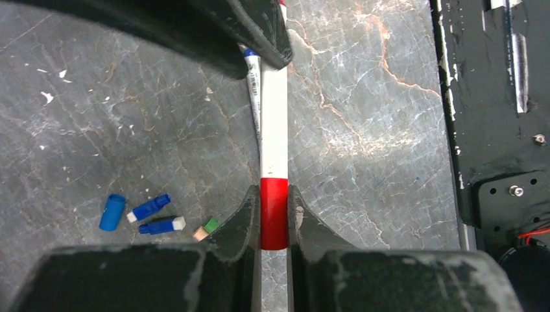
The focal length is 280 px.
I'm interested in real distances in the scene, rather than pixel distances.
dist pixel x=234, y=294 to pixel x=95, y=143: 260 mm
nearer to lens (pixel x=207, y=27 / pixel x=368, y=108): pixel x=207, y=27
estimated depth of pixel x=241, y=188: 268 mm
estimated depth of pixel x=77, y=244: 271 mm
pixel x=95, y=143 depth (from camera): 256 mm
